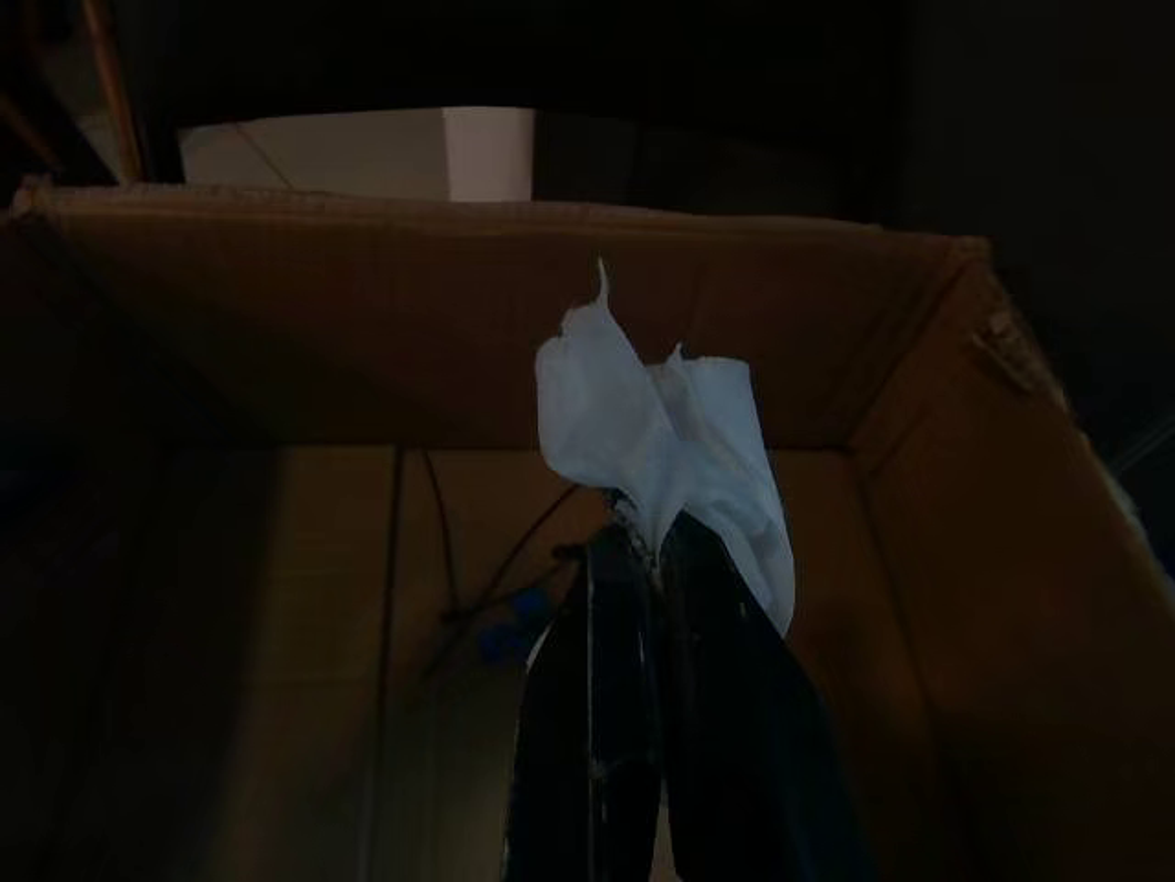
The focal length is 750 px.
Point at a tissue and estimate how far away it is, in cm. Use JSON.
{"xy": [661, 451], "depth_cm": 11.3}
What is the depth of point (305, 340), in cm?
33.4
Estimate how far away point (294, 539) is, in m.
0.383
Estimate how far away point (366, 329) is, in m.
0.331
